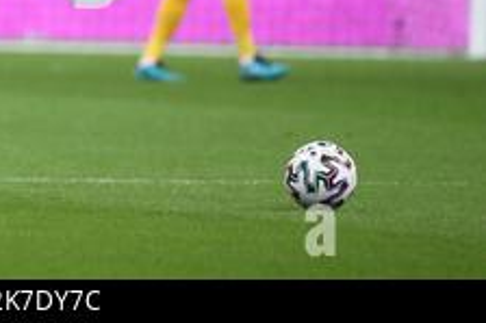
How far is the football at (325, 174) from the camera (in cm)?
1625.0
